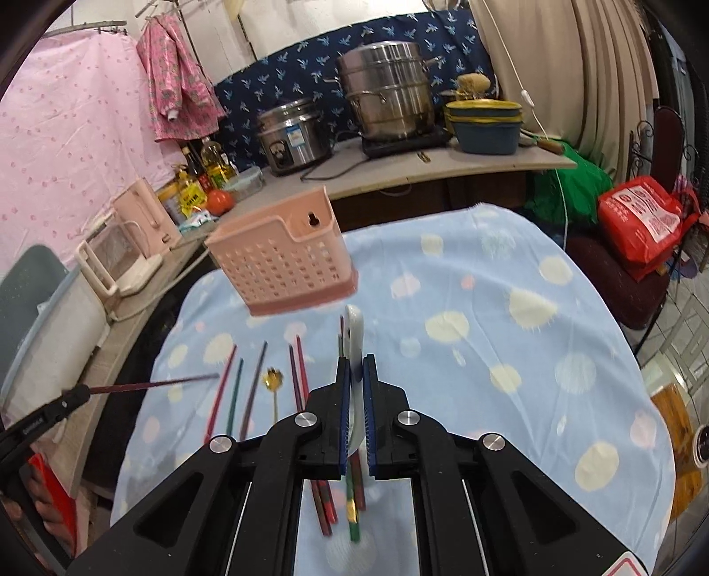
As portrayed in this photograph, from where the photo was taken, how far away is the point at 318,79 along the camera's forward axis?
33.75 inches

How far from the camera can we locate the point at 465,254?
36.5cm

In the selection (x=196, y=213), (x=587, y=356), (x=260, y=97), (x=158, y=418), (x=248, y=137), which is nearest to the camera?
(x=587, y=356)

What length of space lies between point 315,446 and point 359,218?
774 millimetres

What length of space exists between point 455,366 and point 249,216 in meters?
0.345

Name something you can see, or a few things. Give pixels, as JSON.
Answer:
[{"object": "spoon", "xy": [354, 336]}]

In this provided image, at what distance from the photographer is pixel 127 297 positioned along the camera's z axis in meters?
0.548

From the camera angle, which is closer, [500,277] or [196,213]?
[500,277]

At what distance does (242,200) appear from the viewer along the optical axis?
33.72 inches

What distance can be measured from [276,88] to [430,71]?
63.5 centimetres

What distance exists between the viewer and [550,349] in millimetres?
232

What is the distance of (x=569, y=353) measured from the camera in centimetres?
21.8

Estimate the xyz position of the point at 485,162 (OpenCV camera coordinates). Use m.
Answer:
(0.328, -0.345, 0.582)

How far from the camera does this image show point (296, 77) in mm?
845

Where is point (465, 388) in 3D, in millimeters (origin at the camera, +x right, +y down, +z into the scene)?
(105, 88, 241)

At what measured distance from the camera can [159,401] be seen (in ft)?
1.118

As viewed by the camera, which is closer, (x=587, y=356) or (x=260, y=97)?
(x=587, y=356)

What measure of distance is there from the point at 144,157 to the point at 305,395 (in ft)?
3.955
